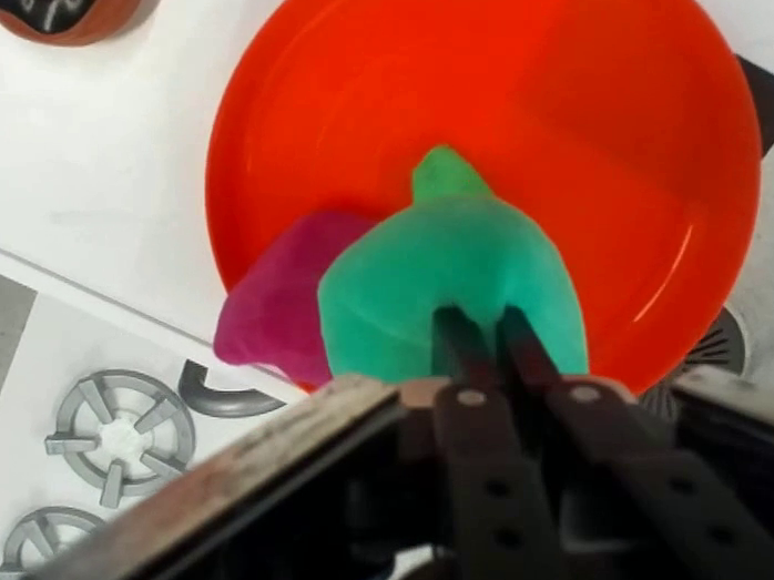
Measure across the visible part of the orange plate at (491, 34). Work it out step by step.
Actual span: about 17.4 cm
Edge pixels: (239, 65), (757, 196)
Span in the image = sqrt((757 - 239)^2 + (196 - 65)^2) = 534 px
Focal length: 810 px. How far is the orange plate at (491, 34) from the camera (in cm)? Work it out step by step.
Depth = focal length * actual span / span in the image = 810 * 17.4 / 534 = 26.4 cm
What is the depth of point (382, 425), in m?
0.118
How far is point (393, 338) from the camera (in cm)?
16.9
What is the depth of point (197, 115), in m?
0.291
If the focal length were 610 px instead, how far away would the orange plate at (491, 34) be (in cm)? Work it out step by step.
Depth = focal length * actual span / span in the image = 610 * 17.4 / 534 = 19.9 cm
